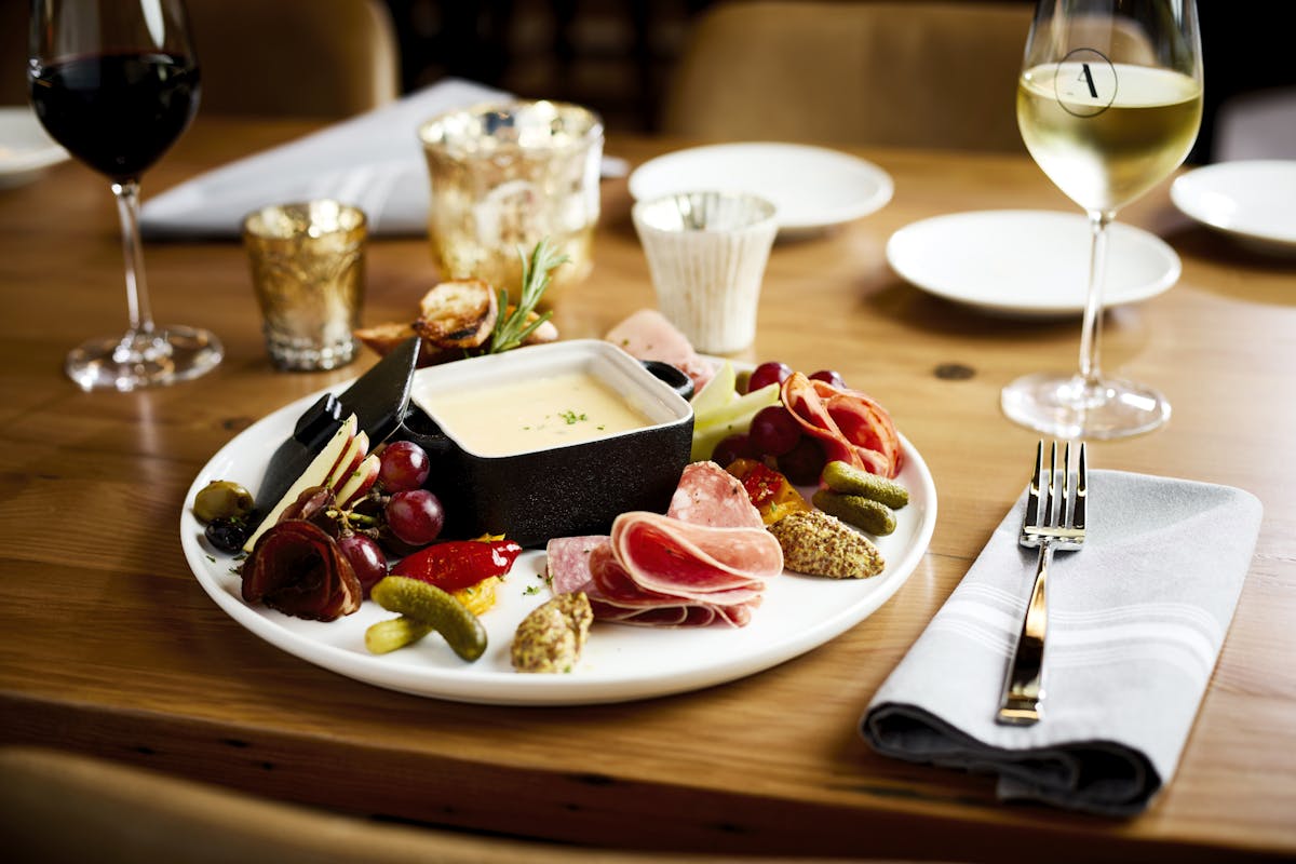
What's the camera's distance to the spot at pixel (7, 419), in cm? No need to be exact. 99 cm
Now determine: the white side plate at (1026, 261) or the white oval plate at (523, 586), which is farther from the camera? the white side plate
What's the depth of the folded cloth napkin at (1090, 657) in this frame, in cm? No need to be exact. 72 cm
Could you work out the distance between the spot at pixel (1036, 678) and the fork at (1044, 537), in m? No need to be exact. 0.11 m
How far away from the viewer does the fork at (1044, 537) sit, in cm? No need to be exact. 81 cm
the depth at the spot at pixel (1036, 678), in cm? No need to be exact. 70 cm
